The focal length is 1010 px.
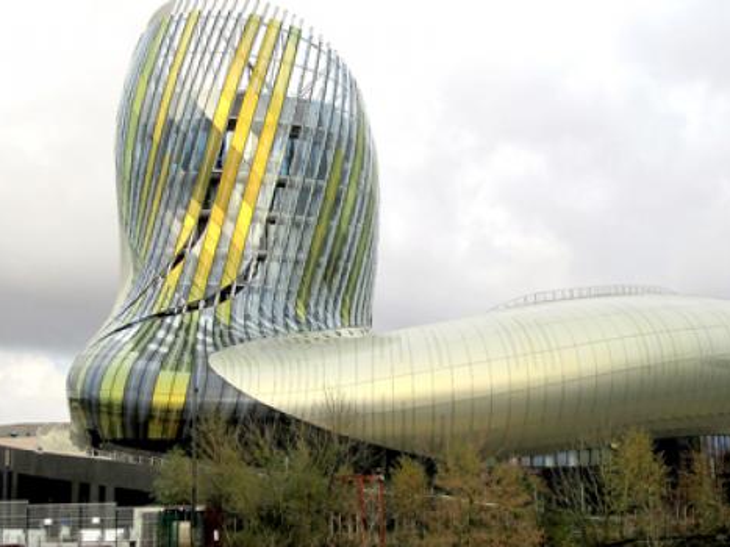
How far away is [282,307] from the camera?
66329mm

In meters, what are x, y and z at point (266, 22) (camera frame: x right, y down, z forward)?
(-6.80, -17.35, 70.01)

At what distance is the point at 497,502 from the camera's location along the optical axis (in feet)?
125

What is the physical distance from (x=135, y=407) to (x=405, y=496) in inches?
750

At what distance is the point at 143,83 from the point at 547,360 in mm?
36318

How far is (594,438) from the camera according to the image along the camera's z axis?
164 feet

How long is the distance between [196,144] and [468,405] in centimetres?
2842

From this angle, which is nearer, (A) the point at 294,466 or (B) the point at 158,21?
(A) the point at 294,466

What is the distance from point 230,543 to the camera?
39519mm

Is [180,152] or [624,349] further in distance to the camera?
[180,152]

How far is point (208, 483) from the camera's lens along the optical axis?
4327 cm

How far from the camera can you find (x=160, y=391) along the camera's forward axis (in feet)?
175

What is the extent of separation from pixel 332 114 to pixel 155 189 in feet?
43.0

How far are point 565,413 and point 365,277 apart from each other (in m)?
28.6

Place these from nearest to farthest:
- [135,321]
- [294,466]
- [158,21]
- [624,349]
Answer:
[294,466], [624,349], [135,321], [158,21]

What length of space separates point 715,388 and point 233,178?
3275 cm

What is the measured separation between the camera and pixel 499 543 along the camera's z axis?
35900 millimetres

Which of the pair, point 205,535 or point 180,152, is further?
point 180,152

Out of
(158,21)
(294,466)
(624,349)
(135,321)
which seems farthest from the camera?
(158,21)

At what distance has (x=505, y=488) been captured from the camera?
38908 millimetres

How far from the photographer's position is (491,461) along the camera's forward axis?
4867cm

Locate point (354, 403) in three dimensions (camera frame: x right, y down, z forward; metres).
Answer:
(-0.53, 6.33, 48.97)

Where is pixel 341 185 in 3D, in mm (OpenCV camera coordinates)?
(-1629, -6155, 70370)
